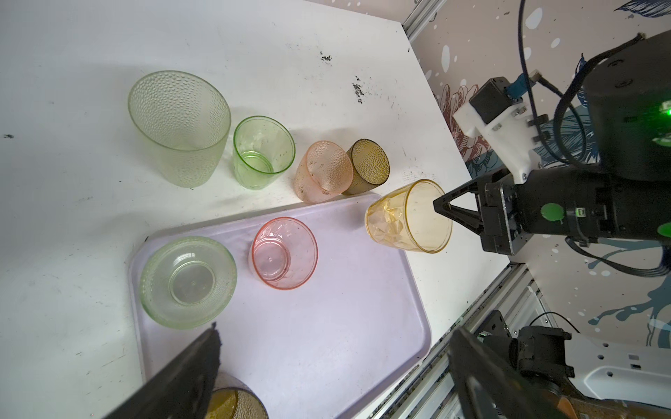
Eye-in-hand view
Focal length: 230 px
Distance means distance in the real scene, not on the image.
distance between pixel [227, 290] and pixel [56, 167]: 222 millimeters.
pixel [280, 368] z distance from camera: 292 millimeters.
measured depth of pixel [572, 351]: 339 millimeters.
